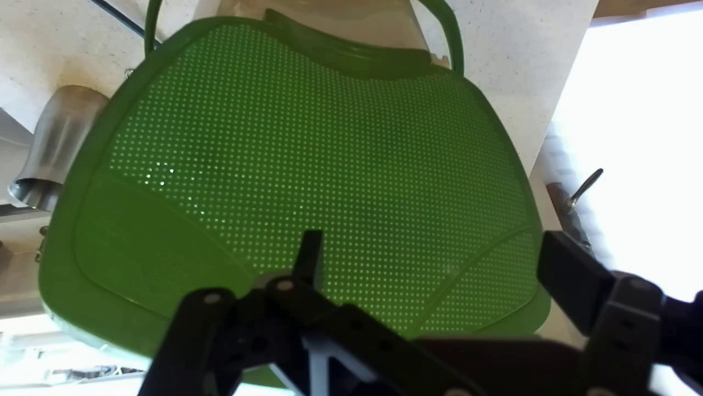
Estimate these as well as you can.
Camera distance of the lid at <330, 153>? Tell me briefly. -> From where the picture was taken, the lid at <330, 153> is about 233 millimetres away.
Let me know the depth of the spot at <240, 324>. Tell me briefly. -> The z-distance from the camera to the spot at <240, 324> is 110 millimetres.
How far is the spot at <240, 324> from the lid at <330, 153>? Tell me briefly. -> Straight-line distance, the spot at <240, 324> to the lid at <330, 153>: 138 millimetres.
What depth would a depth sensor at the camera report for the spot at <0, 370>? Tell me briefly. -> In camera coordinates, the spot at <0, 370> has a depth of 970 millimetres.
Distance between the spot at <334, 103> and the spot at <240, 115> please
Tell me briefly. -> Going straight from the spot at <334, 103> to the spot at <240, 115> covers 58 millimetres.
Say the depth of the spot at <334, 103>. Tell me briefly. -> The spot at <334, 103> sits 247 millimetres from the camera.
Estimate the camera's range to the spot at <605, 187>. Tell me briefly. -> The distance between the lens and the spot at <605, 187> is 870 millimetres.
